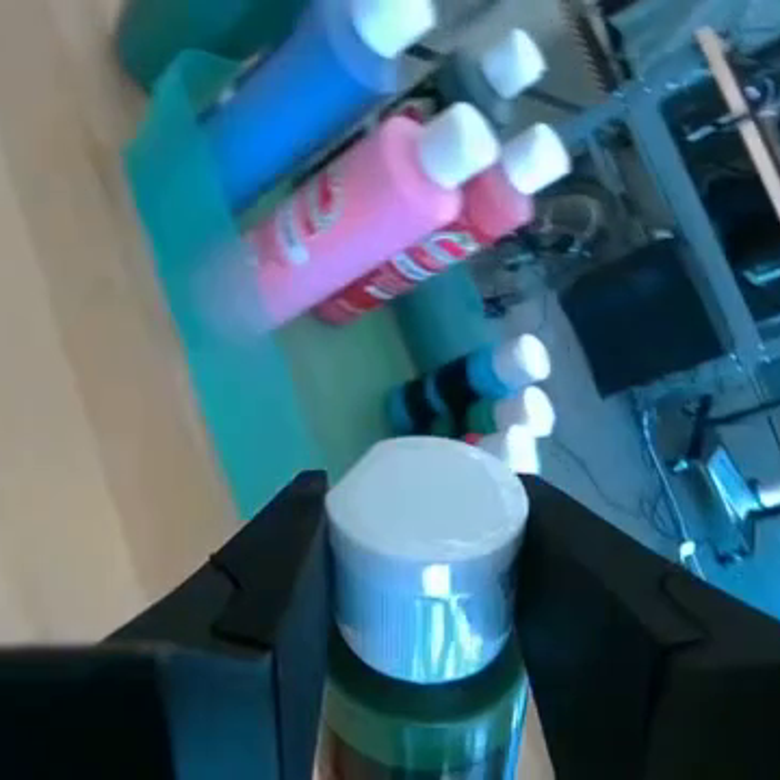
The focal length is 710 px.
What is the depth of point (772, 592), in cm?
326.8
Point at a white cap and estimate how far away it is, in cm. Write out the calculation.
Location: (514, 61)
Edge pixels: (487, 80), (536, 47)
Apparent size = √((536 - 487)² + (80 - 47)²) = 59 px
Physical size ≈ 3.0 cm
Distance = focal length × physical size / apparent size = 710 × 3.0 / 59 = 36.1 cm
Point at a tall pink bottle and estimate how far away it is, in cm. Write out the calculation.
Location: (384, 196)
Edge pixels: (339, 159), (396, 251)
Apparent size = √((396 - 339)² + (251 - 159)²) = 108 px
Physical size ≈ 4.6 cm
Distance = focal length × physical size / apparent size = 710 × 4.6 / 108 = 30.2 cm
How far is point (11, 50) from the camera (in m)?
0.33
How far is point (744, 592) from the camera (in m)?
3.01
